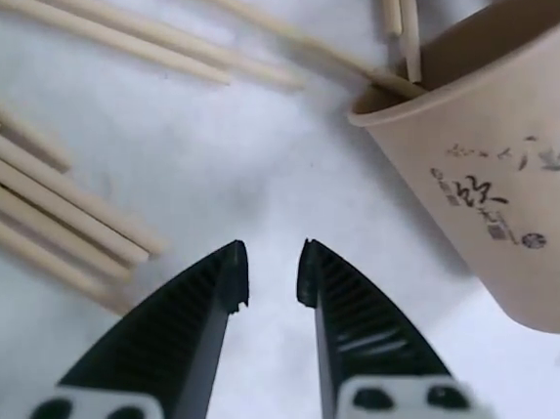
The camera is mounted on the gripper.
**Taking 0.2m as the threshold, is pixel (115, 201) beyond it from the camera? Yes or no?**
No.

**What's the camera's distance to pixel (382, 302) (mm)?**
103mm or so.

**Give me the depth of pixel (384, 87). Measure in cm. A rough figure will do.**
17cm.

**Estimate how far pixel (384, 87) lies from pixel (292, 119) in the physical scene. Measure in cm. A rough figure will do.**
Straight line: 4cm.

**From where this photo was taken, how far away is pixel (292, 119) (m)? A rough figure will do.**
That's 0.17m.

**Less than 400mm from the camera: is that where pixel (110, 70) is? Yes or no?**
Yes.

